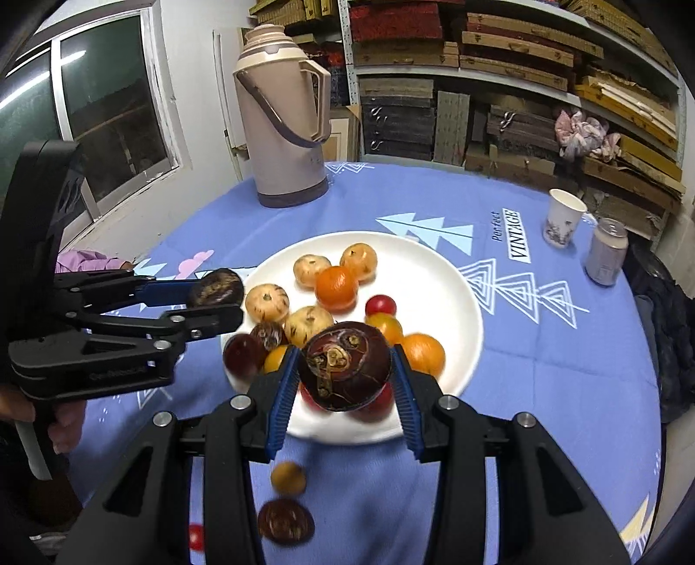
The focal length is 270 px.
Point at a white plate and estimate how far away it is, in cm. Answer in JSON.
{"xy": [435, 300], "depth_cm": 28.1}
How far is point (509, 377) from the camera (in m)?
0.210
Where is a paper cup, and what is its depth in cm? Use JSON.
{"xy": [565, 211], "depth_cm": 29.5}
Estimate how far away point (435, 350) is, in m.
0.189
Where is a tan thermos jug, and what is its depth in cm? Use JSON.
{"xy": [286, 128], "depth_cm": 39.0}
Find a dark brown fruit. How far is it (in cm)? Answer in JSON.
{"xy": [346, 361], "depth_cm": 10.4}
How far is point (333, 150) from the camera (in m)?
1.298
